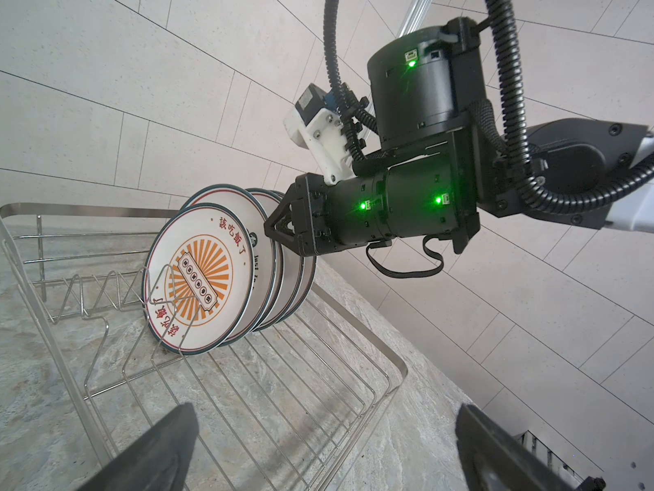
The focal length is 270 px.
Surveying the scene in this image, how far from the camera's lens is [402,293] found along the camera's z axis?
765mm

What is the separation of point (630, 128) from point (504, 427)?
26.71 inches

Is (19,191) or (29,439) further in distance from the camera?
(19,191)

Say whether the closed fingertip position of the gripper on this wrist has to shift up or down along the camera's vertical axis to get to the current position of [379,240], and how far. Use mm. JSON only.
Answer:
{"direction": "up", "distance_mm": 59}

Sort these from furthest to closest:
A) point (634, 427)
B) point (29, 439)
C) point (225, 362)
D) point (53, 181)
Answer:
point (634, 427) → point (53, 181) → point (225, 362) → point (29, 439)

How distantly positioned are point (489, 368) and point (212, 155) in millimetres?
770

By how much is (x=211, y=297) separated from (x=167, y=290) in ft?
0.25

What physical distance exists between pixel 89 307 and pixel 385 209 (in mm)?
397

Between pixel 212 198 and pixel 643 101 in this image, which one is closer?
pixel 212 198

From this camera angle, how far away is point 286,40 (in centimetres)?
57.7

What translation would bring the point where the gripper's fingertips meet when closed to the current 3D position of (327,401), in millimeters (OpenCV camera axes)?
(2, 163, 309)

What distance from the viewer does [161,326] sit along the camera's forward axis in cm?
35.0

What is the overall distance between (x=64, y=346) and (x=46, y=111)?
12.65 inches

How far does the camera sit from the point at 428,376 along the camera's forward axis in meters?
0.58

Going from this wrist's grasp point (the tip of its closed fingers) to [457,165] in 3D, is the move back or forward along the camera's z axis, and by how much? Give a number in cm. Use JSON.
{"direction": "forward", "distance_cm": 9.8}

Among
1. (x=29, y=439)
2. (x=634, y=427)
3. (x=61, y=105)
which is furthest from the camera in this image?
(x=634, y=427)

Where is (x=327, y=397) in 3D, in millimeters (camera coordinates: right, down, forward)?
(1, 218, 406)

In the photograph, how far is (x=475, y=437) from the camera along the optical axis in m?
0.08

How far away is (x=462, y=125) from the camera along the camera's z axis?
18.6cm

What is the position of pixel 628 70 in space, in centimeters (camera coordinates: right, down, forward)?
(54.8, -29.6, 52.4)

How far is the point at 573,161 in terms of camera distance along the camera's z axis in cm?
16.4

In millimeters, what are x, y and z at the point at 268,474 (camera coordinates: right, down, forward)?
(-63, 233, 284)

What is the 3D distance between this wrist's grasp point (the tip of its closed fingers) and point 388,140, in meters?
0.17

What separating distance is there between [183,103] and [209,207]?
26.6 cm

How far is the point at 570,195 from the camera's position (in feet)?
0.55

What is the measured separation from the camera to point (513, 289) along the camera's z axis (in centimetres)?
60.9

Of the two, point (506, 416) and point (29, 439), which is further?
point (506, 416)
